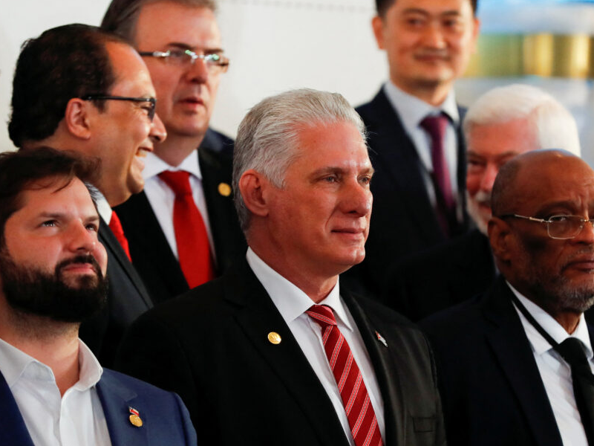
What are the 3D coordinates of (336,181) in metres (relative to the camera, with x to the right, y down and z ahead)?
(0.10, -0.10, 5.14)

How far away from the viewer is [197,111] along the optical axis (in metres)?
6.96

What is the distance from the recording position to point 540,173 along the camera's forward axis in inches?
236

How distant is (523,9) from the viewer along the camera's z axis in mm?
9605

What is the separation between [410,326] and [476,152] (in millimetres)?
2052

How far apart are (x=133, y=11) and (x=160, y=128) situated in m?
0.80

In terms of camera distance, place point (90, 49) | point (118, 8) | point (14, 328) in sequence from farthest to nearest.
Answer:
point (118, 8) > point (90, 49) > point (14, 328)

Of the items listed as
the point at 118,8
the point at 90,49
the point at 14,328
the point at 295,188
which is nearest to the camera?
the point at 14,328

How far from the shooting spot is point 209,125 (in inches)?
318

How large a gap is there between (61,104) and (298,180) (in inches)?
41.0

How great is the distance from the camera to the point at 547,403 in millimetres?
5434

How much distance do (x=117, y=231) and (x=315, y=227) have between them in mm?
1030

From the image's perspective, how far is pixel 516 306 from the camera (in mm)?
5895

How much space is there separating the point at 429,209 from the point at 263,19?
1.20 metres

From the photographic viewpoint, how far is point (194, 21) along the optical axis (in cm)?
712

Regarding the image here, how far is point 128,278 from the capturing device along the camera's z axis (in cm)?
560

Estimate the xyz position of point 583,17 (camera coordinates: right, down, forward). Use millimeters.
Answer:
(1324, -950, 9713)

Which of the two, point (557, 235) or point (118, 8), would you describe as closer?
point (557, 235)

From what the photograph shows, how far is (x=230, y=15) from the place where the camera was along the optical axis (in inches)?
338

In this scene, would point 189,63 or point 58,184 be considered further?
point 189,63

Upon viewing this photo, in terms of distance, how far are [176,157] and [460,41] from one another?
6.18 feet

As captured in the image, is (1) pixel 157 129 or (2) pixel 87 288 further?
(1) pixel 157 129

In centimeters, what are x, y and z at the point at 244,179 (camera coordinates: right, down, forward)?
(-13, -11, 523)
